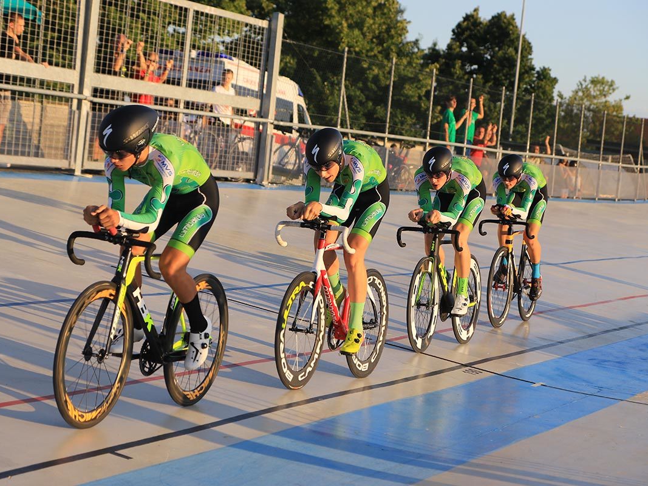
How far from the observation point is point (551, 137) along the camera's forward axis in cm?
2715

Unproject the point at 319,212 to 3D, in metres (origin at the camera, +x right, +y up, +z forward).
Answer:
(-0.03, 0.17, 5.18)

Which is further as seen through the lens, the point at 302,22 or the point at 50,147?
the point at 302,22

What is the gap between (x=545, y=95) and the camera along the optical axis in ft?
186

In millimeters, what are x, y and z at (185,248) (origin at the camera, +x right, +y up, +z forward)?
(-708, -30, 4552)

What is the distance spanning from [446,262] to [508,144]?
1482 cm

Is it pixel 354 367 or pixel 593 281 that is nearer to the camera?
pixel 354 367

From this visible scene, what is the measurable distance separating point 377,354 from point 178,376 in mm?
1711

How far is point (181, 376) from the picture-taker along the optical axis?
4.85 m

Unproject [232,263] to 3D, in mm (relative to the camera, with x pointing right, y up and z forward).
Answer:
(-972, -216, 9442)

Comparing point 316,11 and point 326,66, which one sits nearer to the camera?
point 326,66

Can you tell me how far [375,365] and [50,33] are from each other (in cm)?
1018

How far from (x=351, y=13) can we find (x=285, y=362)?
37.2m

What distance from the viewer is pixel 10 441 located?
395 cm

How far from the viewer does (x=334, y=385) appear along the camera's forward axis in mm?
5641

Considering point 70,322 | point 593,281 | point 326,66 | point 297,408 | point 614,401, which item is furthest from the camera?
point 326,66

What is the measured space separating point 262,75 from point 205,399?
42.2 ft

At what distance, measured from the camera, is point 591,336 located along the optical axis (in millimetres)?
8447

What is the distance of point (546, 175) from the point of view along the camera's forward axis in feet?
84.7

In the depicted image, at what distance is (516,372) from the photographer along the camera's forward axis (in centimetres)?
667

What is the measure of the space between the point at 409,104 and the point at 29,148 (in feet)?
32.2

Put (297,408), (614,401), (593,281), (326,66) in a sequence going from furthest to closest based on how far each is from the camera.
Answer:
1. (326,66)
2. (593,281)
3. (614,401)
4. (297,408)

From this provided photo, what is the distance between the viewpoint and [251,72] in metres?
16.9
